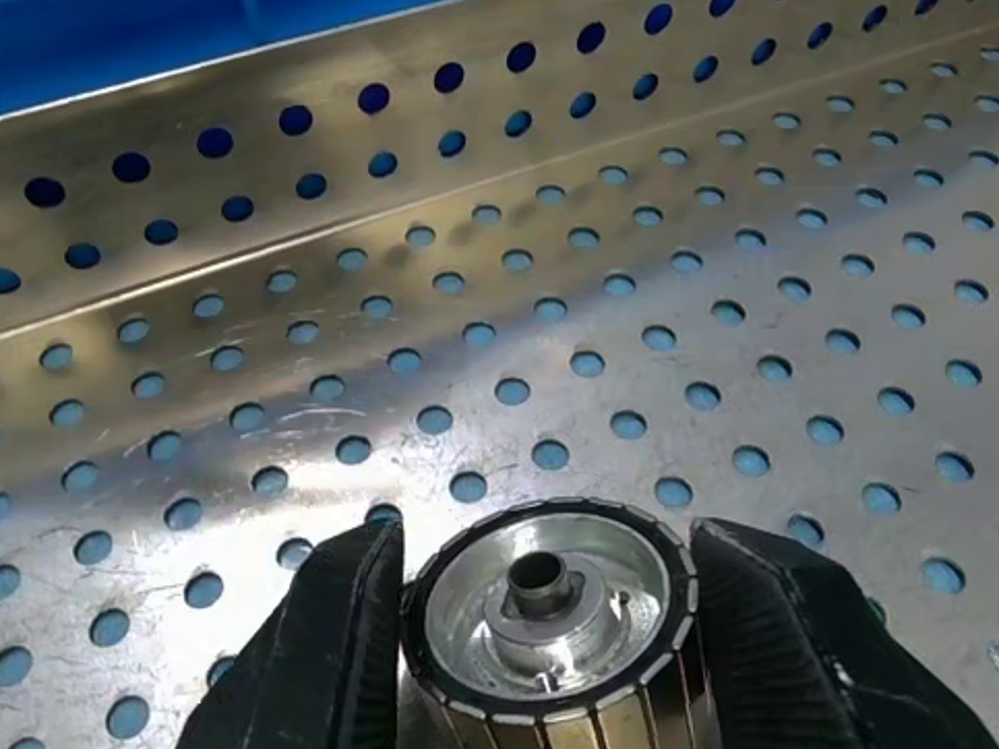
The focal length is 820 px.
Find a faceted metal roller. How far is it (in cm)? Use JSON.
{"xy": [551, 621], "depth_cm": 9.4}
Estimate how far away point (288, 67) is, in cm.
13.8
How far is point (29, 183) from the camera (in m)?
0.13
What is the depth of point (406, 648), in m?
0.10
